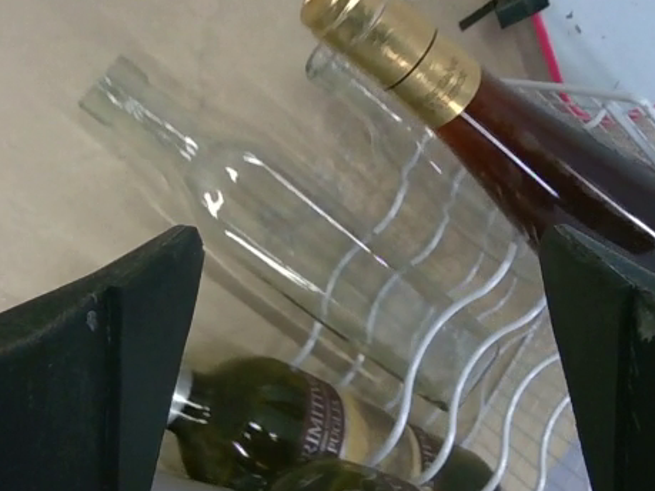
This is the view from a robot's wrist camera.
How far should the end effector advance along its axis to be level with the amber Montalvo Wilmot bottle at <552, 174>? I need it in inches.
The amber Montalvo Wilmot bottle at <552, 174>: 3in.
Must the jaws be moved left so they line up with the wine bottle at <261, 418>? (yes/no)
yes
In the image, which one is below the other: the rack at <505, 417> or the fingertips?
In the image, the rack at <505, 417> is below the fingertips.
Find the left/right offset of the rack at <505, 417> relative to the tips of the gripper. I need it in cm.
I'd say 10cm to the right.
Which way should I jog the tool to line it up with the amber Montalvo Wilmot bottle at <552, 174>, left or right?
Right for the amber Montalvo Wilmot bottle at <552, 174>.
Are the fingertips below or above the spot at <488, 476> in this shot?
The fingertips appear above the spot at <488, 476> in the shot.
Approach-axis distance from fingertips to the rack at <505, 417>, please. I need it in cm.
That'd be 6cm.
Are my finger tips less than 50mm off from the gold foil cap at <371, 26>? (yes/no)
no
